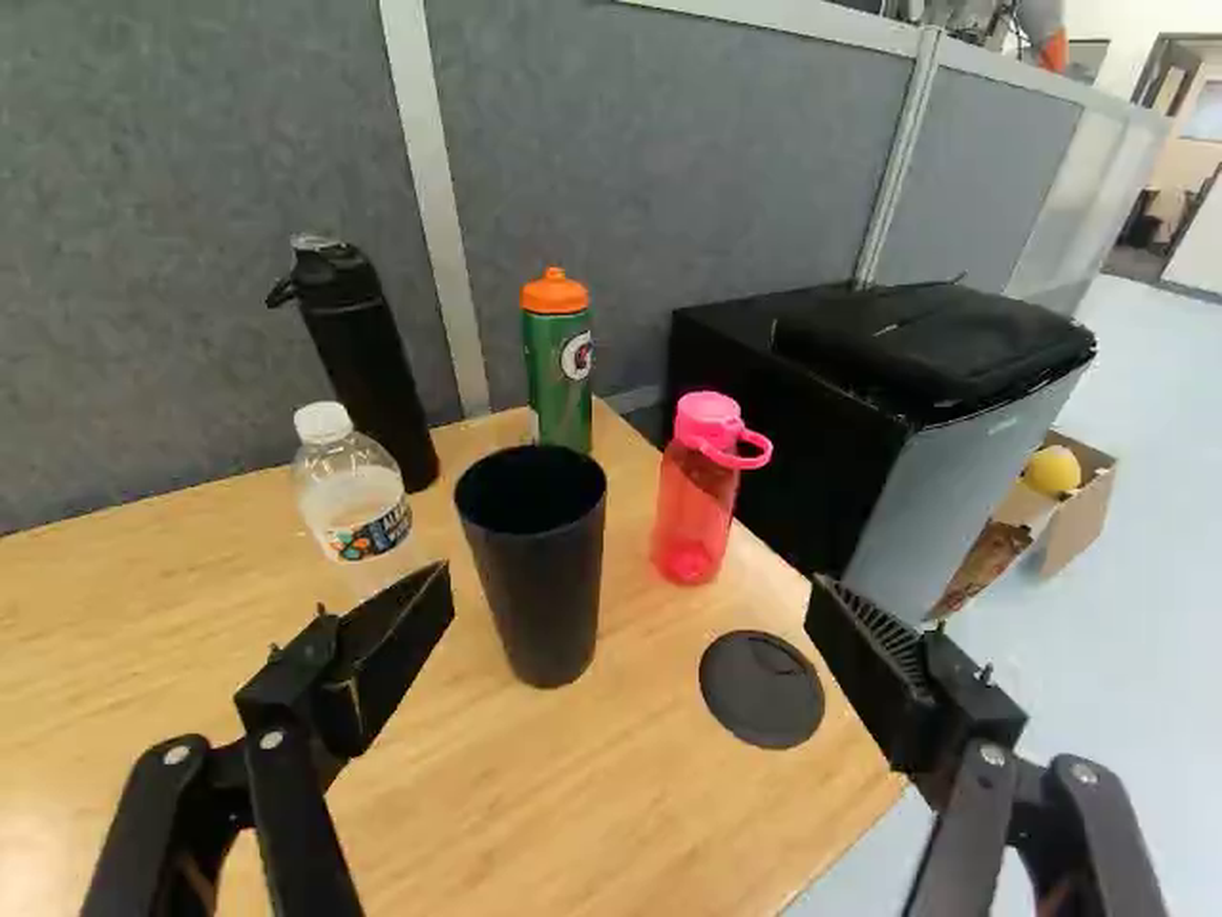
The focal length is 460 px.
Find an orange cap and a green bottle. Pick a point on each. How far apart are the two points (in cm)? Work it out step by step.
Orange cap: pixel (556, 295), depth ≈ 44.7 cm
Green bottle: pixel (548, 407), depth ≈ 50.8 cm
Offset in the image plane ≈ 10.3 cm
Depth offset = 50.8 − 44.7 = 6.1 cm
Straight-line distance = √(offset in the image plane² + depth offset²) = √(10.3² + 6.1²) = 12.0 cm
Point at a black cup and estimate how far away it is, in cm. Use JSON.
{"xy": [541, 602], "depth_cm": 27.2}
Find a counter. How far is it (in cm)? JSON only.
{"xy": [571, 820], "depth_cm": 27.8}
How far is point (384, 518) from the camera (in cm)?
31.0
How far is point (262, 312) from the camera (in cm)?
48.3
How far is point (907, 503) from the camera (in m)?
0.571
